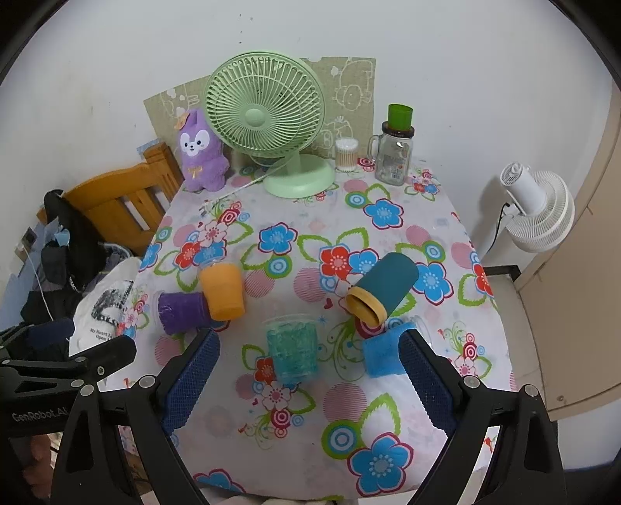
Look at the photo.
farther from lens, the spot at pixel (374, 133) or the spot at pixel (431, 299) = The spot at pixel (374, 133).
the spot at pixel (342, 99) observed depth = 19 inches.
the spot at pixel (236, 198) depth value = 21 inches.
